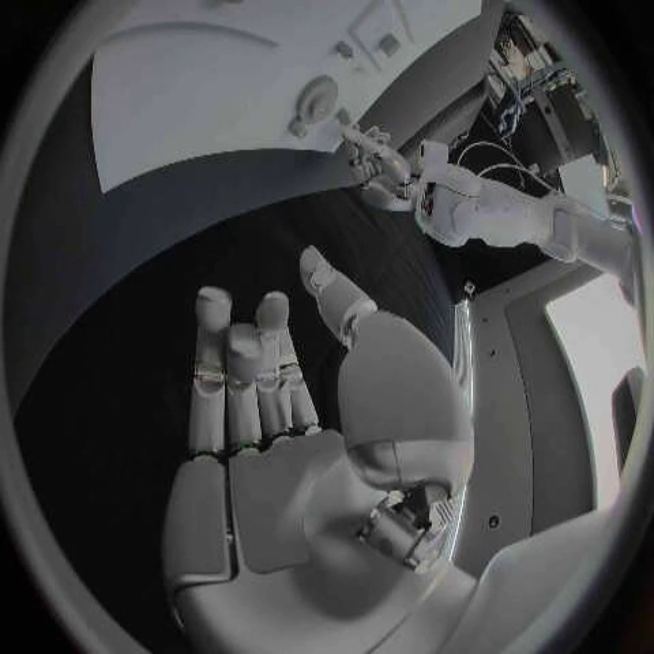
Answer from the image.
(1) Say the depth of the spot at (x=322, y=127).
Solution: 0.23 metres
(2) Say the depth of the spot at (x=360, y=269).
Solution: 1.21 metres
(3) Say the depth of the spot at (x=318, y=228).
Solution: 1.01 metres
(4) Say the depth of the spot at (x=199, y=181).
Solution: 0.16 metres
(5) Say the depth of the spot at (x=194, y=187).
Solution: 0.16 metres
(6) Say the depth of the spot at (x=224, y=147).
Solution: 0.15 metres
